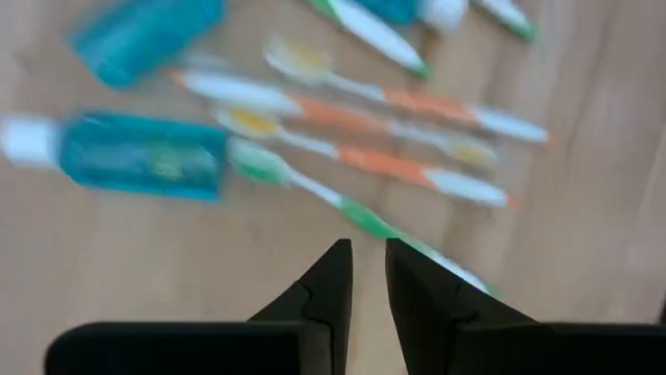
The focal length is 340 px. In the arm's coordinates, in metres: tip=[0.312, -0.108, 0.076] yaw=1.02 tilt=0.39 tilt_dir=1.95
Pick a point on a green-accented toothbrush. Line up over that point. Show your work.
Green-accented toothbrush: at (358, 217)
Where the gripper would land: (319, 220)
Gap right in the picture: about 0.023 m
Gap up in the picture: about 0.001 m
Picture right, in the arm's axes = (cos(yaw), sin(yaw)) = (cos(1.02), sin(1.02)) = (0.523, 0.852)
Picture up, in the arm's axes = (-sin(yaw), cos(yaw)) = (-0.852, 0.523)
Move = gap right * picture right + gap up * picture up = 0.023 * (0.523, 0.852) + 0.001 * (-0.852, 0.523) = (0.011, 0.020) m
New position = tip + move = (0.312, -0.108) + (0.011, 0.020) = (0.323, -0.088) m
Length of the move = sqrt(0.011^2 + 0.020^2) = 0.023 m
Lined up already (within 0.02 m)? 0.023 >= 0.02, so no
